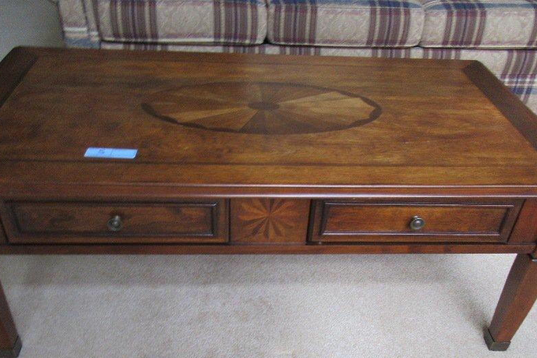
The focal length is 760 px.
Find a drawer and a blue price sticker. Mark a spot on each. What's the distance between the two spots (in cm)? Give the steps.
Drawer: at (114, 221), depth ≈ 135.7 cm
Blue price sticker: at (110, 153), depth ≈ 137.8 cm
Gap across the image ≈ 12.5 cm
Depth gap = 137.8 - 135.7 = 2.1 cm
Distance = sqrt(gap across the image^2 + depth gap^2) = sqrt(12.5^2 + 2.1^2) = 12.7 cm
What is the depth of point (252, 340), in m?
1.633
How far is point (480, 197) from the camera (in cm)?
137.8
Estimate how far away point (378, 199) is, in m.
1.380
